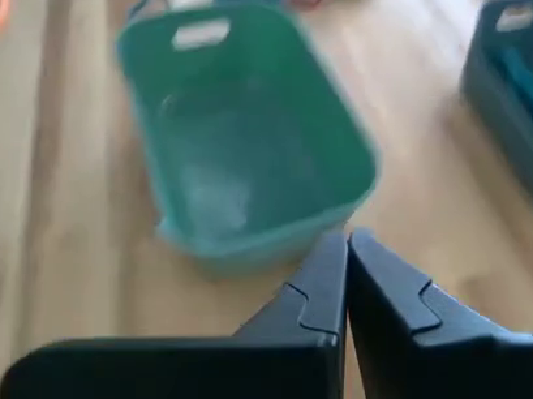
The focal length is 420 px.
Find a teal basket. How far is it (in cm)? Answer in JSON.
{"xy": [259, 155], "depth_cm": 26.3}
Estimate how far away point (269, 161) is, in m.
0.26
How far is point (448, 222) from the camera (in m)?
0.25
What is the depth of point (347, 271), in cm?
8.1
